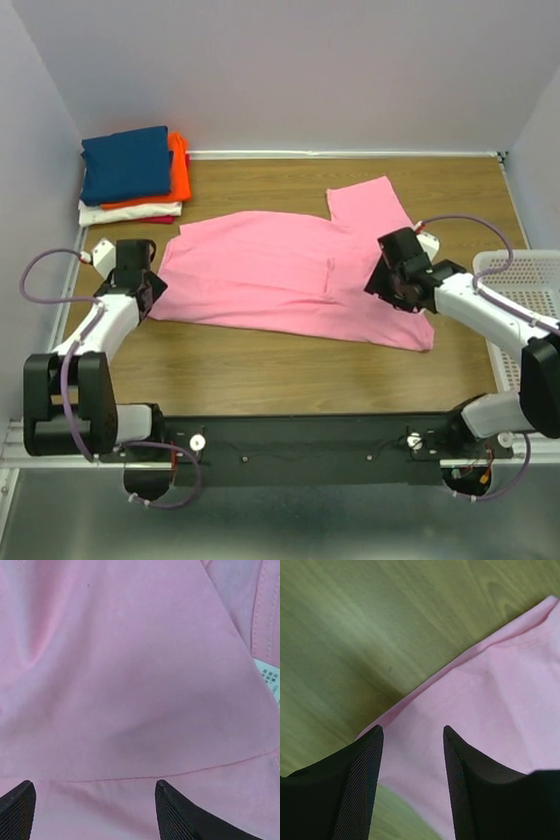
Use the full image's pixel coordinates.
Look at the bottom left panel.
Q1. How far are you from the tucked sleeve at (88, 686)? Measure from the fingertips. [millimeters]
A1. 70 mm

